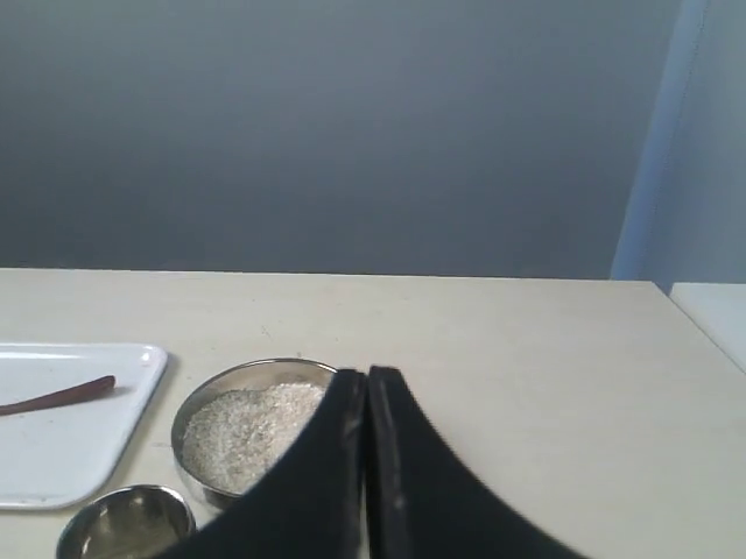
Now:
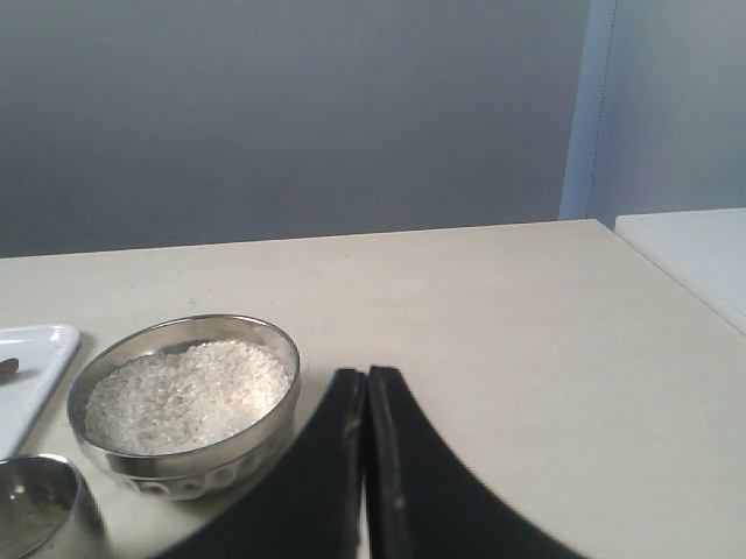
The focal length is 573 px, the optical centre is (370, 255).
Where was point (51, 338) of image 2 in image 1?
[143, 357]
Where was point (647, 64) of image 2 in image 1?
[716, 129]
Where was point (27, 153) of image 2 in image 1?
[117, 167]
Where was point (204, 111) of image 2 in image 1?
[281, 141]
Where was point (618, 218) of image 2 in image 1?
[675, 284]
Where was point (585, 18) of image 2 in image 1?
[657, 76]
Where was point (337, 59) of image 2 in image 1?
[409, 102]
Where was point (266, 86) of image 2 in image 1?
[340, 122]
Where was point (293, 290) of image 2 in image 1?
[356, 330]
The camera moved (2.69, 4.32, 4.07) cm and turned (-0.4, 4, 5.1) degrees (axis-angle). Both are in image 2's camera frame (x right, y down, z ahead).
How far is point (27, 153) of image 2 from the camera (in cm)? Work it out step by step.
In image 1: (117, 167)
Lens distortion: small
Corrected for the turn = (117, 167) rotated by (0.4, -4, -5.1) degrees = (60, 185)
Disparity in x = 60 - 27 = 33 px
Pixels from centre = 60 - 370 = -310 px
Depth = (focal length * move right - pixels from centre * move ahead) / disparity = (573 * 2.69 - (-310) * 4.07) / 33 = (1541.37 - (-1261.7)) / 33 = 2803.07 / 33 = 84.9 cm
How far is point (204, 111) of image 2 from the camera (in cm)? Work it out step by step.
In image 1: (281, 141)
Lens distortion: small
Corrected for the turn = (281, 141) rotated by (0.4, -4, -5.1) degrees = (229, 145)
Disparity in y = 145 - 111 = 34 px
Pixels from centre = 145 - 255 = -110 px
Depth = (focal length * move down - pixels from centre * move ahead) / disparity = (573 * 4.32 - (-110) * 4.07) / 34 = (2475.36 - (-447.7)) / 34 = 2923.06 / 34 = 86.0 cm
